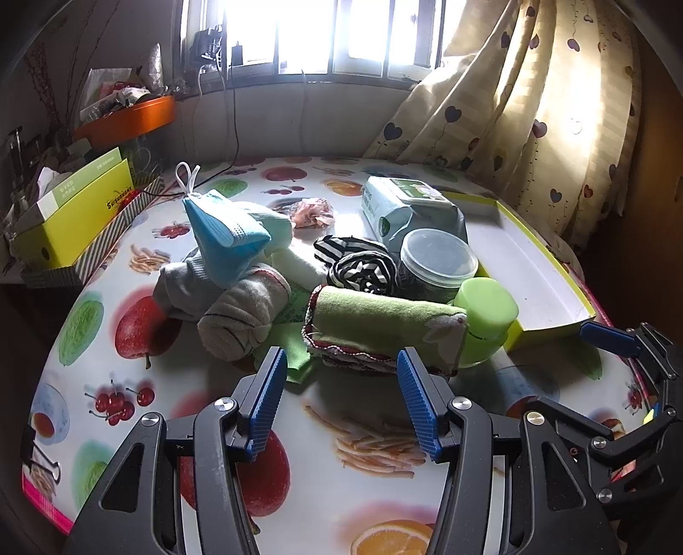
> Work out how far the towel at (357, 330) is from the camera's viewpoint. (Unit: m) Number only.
0.175
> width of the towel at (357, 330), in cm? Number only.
5.1
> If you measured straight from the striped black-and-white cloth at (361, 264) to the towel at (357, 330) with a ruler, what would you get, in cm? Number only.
7.3
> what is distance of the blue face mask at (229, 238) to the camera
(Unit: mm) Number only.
157
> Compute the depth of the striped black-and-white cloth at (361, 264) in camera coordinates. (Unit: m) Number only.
0.229
